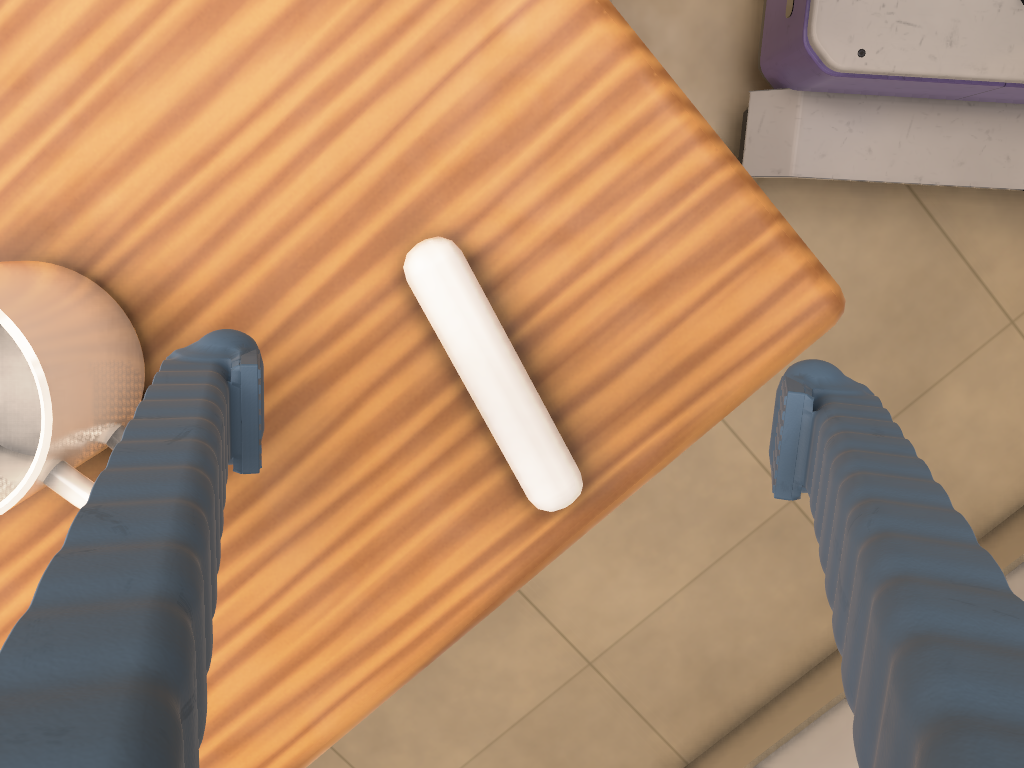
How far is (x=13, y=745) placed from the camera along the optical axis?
78 mm

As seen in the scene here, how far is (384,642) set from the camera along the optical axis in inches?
15.78

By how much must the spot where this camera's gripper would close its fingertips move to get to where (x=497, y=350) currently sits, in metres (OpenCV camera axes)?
(-0.009, -0.023, 0.045)

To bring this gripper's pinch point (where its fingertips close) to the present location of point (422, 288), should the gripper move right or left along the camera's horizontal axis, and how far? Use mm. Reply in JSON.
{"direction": "left", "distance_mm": 42}

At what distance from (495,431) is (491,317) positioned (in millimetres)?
52

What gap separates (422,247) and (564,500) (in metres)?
0.13

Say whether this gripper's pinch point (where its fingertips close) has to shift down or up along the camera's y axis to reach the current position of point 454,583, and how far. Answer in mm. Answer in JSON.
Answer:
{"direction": "down", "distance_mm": 92}

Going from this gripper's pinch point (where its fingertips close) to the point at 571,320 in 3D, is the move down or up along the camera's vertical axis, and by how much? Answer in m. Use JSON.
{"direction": "up", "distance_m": 0.038}

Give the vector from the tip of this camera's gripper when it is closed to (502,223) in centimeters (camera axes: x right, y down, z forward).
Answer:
(-0.7, -8.1, 5.7)

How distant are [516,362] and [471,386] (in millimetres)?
23

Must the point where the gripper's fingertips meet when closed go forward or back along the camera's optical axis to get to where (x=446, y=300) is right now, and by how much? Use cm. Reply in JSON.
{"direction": "forward", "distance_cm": 3.7}

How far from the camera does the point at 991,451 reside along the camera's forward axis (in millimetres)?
1166

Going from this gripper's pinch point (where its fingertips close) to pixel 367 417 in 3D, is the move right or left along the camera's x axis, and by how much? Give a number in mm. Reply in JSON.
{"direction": "left", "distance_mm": 72}

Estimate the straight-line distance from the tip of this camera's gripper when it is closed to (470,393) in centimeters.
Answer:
5.8

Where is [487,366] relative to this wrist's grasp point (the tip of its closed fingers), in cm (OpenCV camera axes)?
(-1.4, -1.6, 4.4)

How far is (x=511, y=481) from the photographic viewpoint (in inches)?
15.13

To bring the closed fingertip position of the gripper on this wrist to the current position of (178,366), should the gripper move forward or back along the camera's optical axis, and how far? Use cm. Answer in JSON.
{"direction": "back", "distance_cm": 4.3}

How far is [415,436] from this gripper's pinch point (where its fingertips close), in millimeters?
92

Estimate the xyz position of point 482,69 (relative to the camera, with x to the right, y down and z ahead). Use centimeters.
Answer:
(-1.3, -13.8, 34.6)

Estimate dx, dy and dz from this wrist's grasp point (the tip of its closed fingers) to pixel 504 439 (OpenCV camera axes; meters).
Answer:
(-0.006, 0.017, 0.053)
